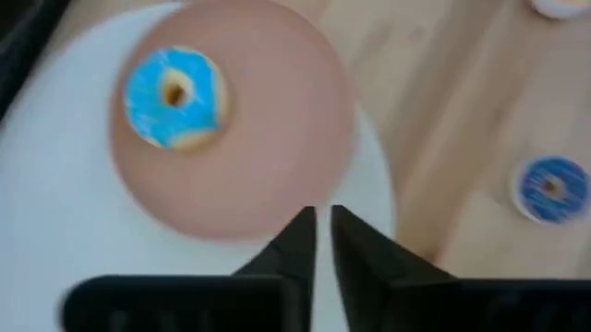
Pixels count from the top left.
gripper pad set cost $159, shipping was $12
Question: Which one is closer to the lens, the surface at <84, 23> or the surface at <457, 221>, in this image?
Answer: That would be the surface at <457, 221>.

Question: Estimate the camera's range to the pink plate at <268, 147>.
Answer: Somewhere near 239 mm.

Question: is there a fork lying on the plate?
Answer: No, no fork there.

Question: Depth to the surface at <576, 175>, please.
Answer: I'd say 206 mm.

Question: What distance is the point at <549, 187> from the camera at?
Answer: Close to 207 mm.

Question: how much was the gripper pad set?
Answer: The gripper pad set cost $159.

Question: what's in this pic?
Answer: A blurry view past a black gripper of a blue-iced donut on a pink plate over a white surface, with a darker blue donut-like item off to the right on wood.

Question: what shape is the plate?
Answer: The plate is round.

